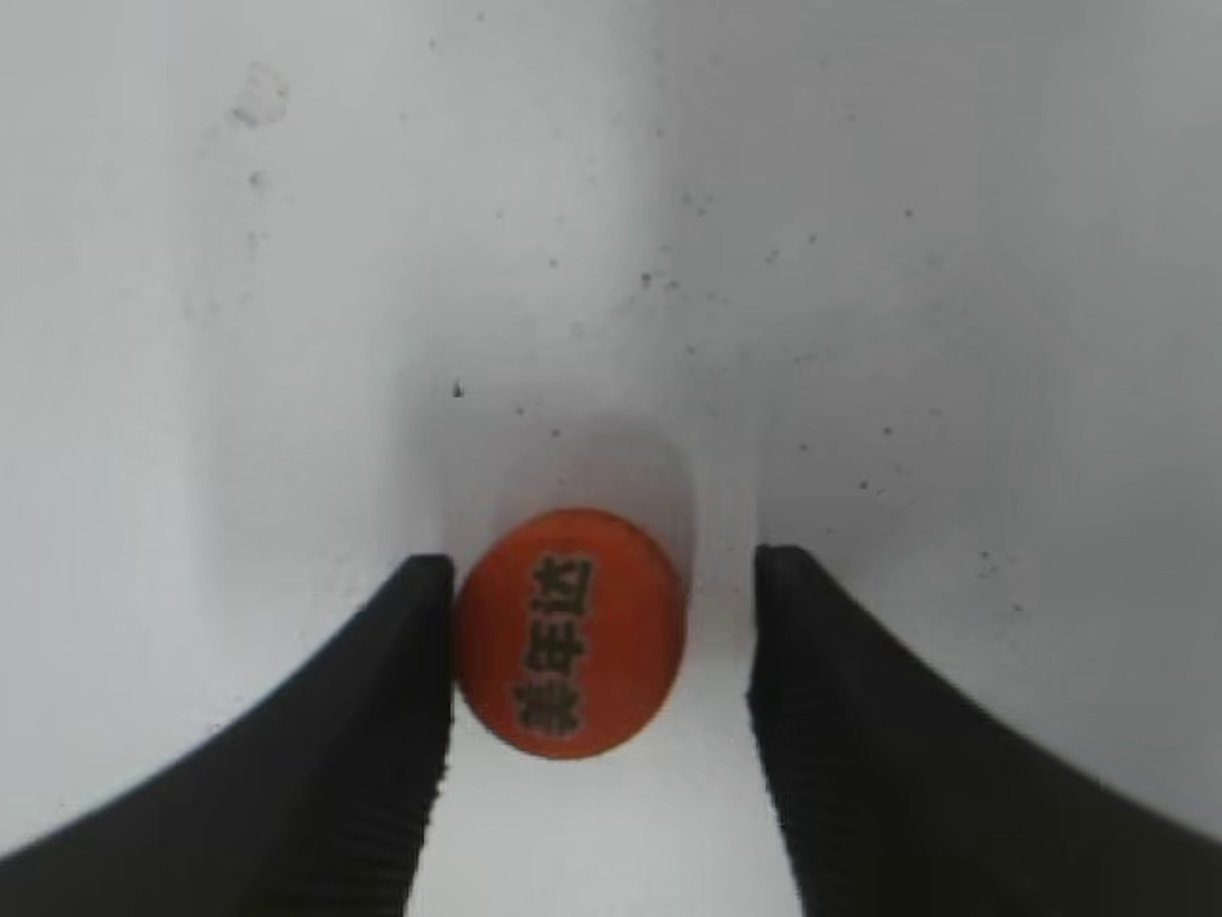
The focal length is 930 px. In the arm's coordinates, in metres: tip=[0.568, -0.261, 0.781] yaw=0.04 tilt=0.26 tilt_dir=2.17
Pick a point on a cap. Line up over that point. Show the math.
Cap: at (569, 629)
Spot straight below the gripper: (606, 621)
Gap right in the image ≈ -0.003 m
Gap up in the image ≈ 0.004 m
Image right, in the arm's axes = (cos(yaw), sin(yaw)) = (cos(0.04), sin(0.04)) = (0.999, 0.040)
Image up, in the arm's axes = (-sin(yaw), cos(yaw)) = (-0.040, 0.999)
Move = gap right × image right + gap up × image up = -0.003 × (0.999, 0.040) + 0.004 × (-0.040, 0.999) = (-0.003, 0.004) m
Goal = tip + move = (0.568, -0.261) + (-0.003, 0.004) = (0.565, -0.257) m
Length of the move = √((-0.003)² + 0.004²) = 0.005 m
Lined up before moving (within 0.02 m)? 0.005 < 0.02, so yes
